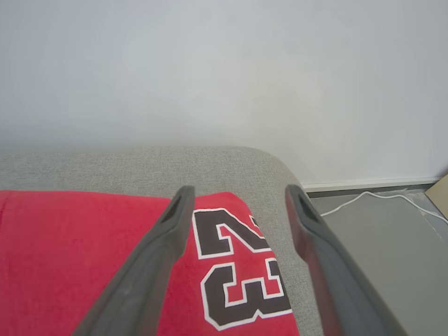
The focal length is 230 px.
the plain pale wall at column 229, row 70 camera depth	39 cm
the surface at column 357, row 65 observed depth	43 cm
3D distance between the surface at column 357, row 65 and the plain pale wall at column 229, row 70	26 cm
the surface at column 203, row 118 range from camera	46 cm
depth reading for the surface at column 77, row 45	32 cm
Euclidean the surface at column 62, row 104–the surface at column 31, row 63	7 cm
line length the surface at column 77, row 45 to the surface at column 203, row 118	22 cm
